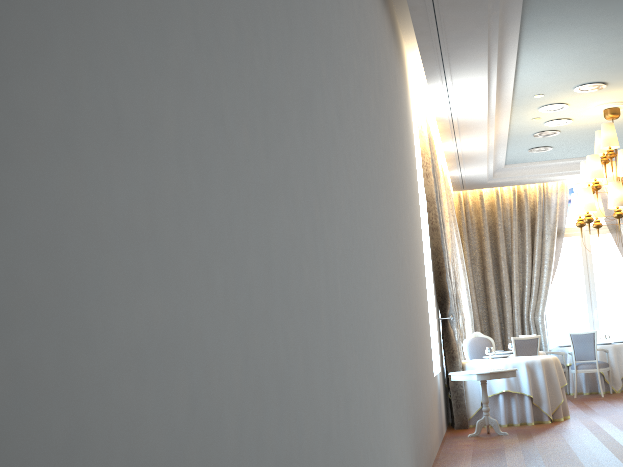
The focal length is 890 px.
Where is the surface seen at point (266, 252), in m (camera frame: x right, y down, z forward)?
(-0.13, 0.06, 2.67)

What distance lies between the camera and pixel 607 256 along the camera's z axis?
935 inches

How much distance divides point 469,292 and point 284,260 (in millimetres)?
13724

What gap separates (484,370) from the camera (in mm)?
10725

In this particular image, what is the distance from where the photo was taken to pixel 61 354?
4.39 feet

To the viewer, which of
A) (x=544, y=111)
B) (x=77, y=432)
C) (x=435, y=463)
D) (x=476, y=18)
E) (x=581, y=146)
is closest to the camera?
(x=77, y=432)

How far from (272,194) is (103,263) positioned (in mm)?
1330

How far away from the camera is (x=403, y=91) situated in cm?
920

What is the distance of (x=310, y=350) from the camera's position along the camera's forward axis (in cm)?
319

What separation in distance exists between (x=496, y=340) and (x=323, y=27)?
45.7ft

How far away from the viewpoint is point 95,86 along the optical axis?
1546 millimetres

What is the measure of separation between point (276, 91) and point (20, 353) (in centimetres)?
192

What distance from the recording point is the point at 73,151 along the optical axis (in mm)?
1439

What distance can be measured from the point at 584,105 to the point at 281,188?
10.5 m

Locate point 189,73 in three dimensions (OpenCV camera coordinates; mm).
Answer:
(-285, -374, 2079)

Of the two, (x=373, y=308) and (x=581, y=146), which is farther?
(x=581, y=146)

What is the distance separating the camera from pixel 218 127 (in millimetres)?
2277

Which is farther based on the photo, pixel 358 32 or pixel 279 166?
pixel 358 32

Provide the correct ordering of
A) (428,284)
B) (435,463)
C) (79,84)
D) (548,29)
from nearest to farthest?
(79,84) → (435,463) → (548,29) → (428,284)

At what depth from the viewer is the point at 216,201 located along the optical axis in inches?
86.7

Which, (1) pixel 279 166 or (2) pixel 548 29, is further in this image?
(2) pixel 548 29

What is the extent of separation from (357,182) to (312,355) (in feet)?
6.05

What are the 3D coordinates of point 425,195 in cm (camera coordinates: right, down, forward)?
(149, -50, 1157)
